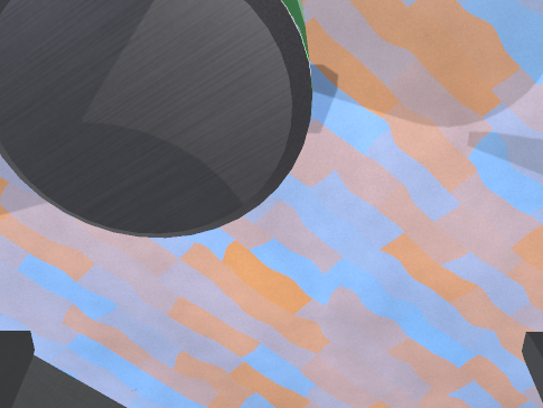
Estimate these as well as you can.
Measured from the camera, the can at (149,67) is 117 millimeters away.
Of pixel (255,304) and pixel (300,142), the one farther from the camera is pixel (255,304).
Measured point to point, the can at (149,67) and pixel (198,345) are 228 millimeters apart.
